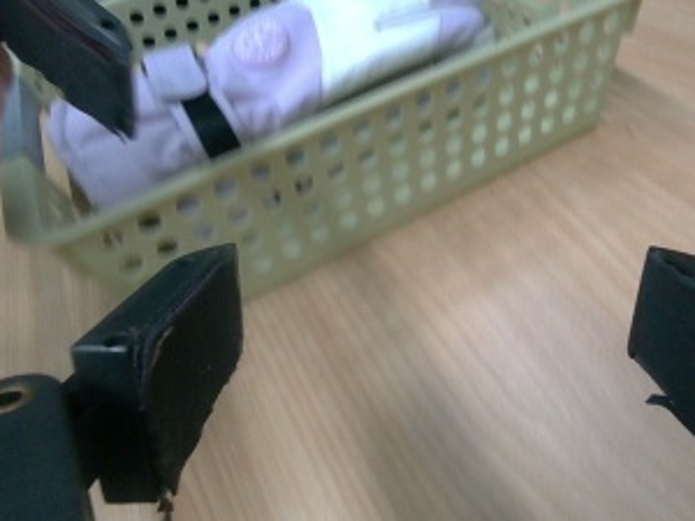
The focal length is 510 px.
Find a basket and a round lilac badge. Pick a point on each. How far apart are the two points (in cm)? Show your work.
Basket: at (302, 193), depth ≈ 21.0 cm
Round lilac badge: at (262, 35), depth ≈ 26.2 cm
Offset across the image ≈ 9.3 cm
Depth offset = 26.2 - 21.0 = 5.2 cm
Straight-line distance = √(offset across the image² + depth offset²) = √(9.3² + 5.2²) = 10.7 cm
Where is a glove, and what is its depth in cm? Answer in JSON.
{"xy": [367, 26], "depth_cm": 26.1}
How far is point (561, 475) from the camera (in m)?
0.177
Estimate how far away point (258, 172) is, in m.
0.193
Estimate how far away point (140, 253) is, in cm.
18.9
